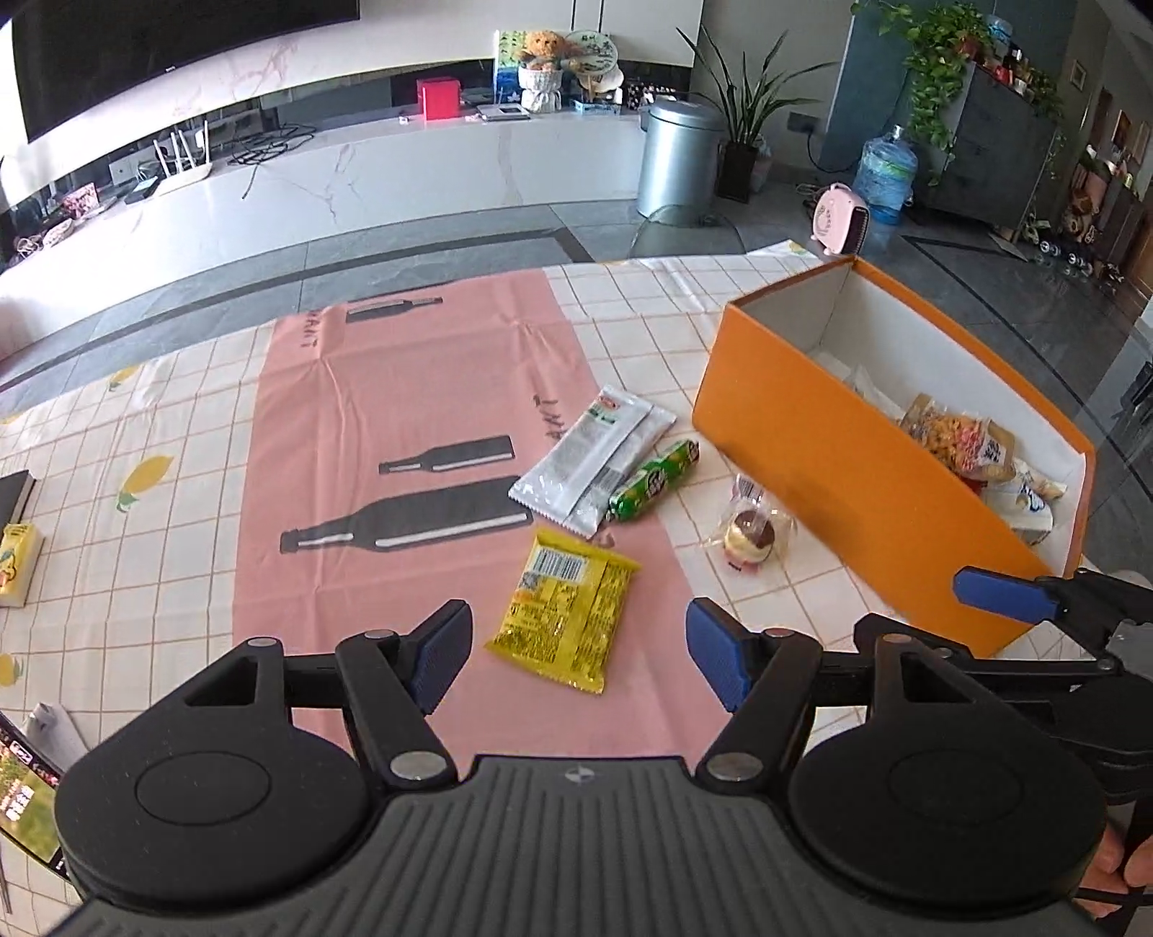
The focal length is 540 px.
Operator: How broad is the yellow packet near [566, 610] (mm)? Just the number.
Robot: 63
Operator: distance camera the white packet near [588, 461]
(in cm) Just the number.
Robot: 37.9
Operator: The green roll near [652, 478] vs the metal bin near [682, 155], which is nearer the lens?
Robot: green roll
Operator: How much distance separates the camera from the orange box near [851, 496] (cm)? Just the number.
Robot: 32.3
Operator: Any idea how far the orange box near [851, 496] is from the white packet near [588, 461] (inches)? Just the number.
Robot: 7.2
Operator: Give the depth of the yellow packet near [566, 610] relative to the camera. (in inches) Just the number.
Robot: 12.0
